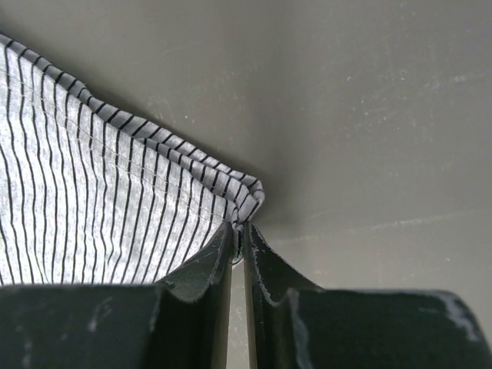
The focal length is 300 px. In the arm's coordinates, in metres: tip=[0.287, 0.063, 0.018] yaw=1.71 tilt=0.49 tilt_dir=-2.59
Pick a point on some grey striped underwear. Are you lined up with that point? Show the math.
Grey striped underwear: at (111, 200)
Spot straight below the gripper: (241, 221)
Offset right in the picture ≈ -0.069 m
Offset up in the picture ≈ 0.008 m
Picture right, in the arm's axes = (cos(yaw), sin(yaw)) = (cos(1.71), sin(1.71)) = (-0.139, 0.990)
Picture up, in the arm's axes = (-sin(yaw), cos(yaw)) = (-0.990, -0.139)
Move = offset right · picture right + offset up · picture up = -0.069 · (-0.139, 0.990) + 0.008 · (-0.990, -0.139) = (0.002, -0.069) m
New position = tip + move = (0.287, 0.063) + (0.002, -0.069) = (0.289, -0.006) m
Length of the move = √(0.002² + (-0.069)²) = 0.069 m
Lined up (within 0.02 m)? 0.069 ≥ 0.02, so no
